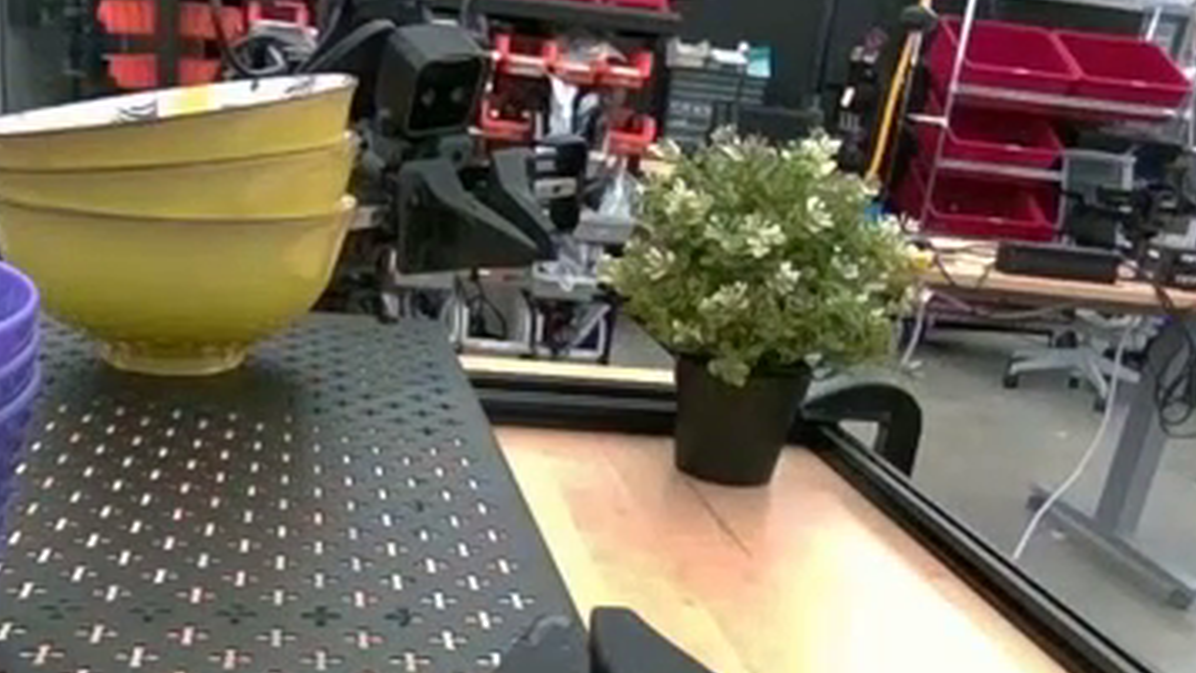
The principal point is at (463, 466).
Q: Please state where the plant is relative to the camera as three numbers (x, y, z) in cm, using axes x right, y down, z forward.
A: (16.7, -10.7, 59.8)
